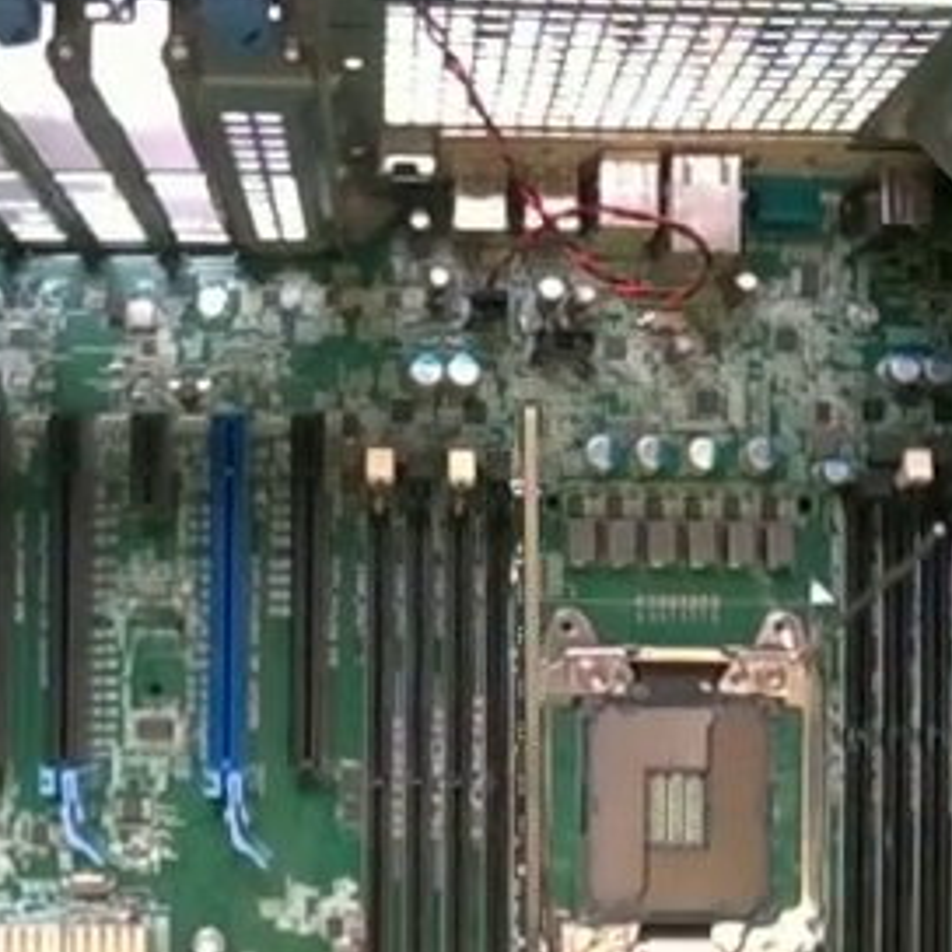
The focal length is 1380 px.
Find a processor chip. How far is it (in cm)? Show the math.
Pixel: (677, 771)
Endpoints: (677, 705), (677, 925)
Size in the image = 925 - 705 = 220 px
Real size ≈ 5.7 cm
Distance from the camera = focal length * real size / size in the image = 1380 * 5.7 / 220 = 35.8 cm
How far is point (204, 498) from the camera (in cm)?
35.7
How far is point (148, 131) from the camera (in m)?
0.278
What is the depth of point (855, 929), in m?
0.359
